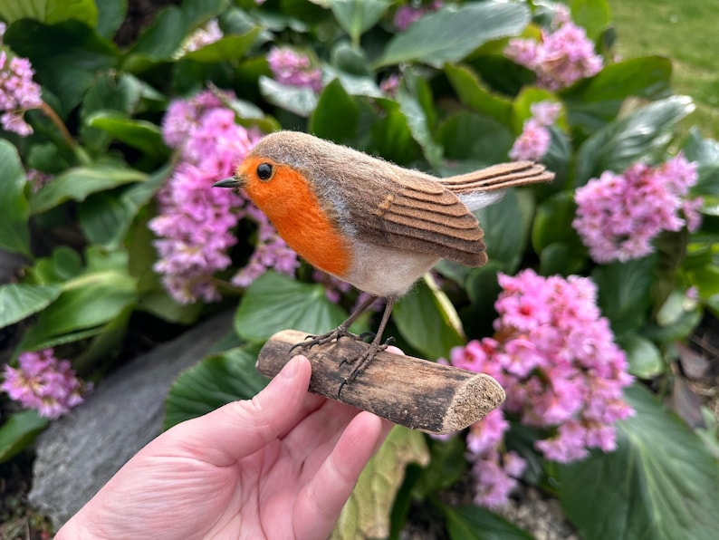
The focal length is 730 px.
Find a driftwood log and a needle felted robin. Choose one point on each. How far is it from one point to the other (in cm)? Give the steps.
Driftwood log: at (389, 384), depth ≈ 31.9 cm
Needle felted robin: at (369, 216), depth ≈ 29.7 cm
Difference across the image ≈ 7.2 cm
Depth difference = 31.9 − 29.7 = 2.2 cm
Straight-line distance = √(difference across the image² + depth difference²) = √(7.2² + 2.2²) = 7.5 cm
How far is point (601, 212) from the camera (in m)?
0.445
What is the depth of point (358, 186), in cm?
29.9
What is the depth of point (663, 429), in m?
0.475
